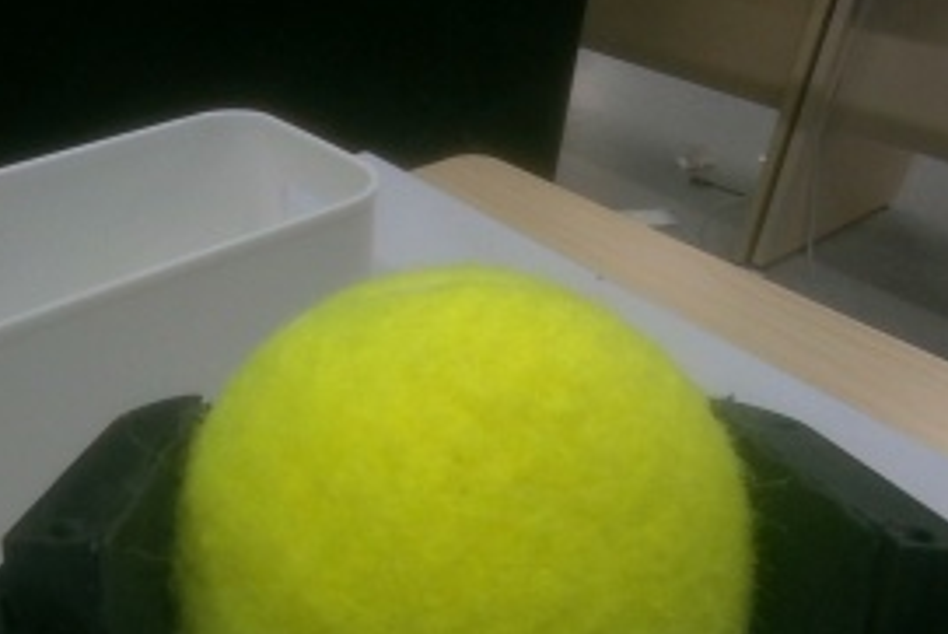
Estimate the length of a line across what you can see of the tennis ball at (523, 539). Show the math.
True span ≈ 5.2 cm
Endpoints: (180, 539), (746, 539)
Apparent span = 746 - 180 = 566 px
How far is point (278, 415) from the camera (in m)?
0.07
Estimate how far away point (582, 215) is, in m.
0.49
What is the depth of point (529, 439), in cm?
6.1
